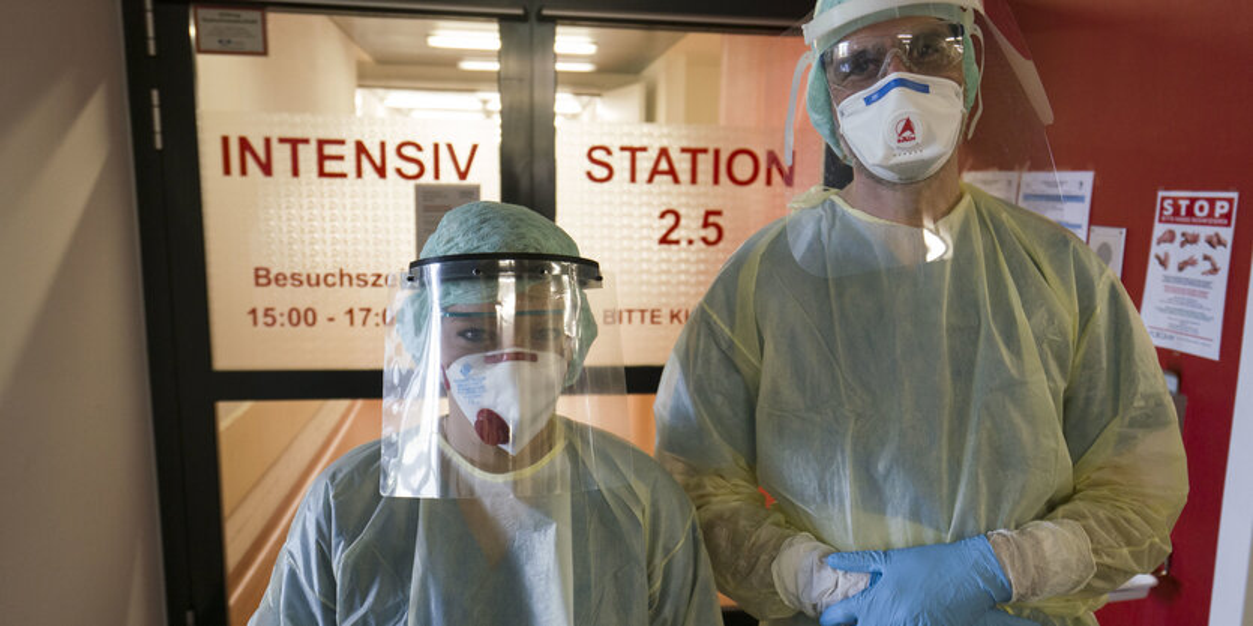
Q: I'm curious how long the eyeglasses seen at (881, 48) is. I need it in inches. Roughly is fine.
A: About 6 inches.
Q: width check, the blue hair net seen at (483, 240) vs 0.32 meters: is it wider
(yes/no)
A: No.
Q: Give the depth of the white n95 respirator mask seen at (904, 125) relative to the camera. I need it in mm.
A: About 982 millimeters.
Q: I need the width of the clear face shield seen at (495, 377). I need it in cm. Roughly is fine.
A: About 26 centimeters.
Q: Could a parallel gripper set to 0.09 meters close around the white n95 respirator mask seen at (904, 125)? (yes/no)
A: No.
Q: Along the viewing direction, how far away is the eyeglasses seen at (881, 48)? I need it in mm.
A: About 1006 millimeters.
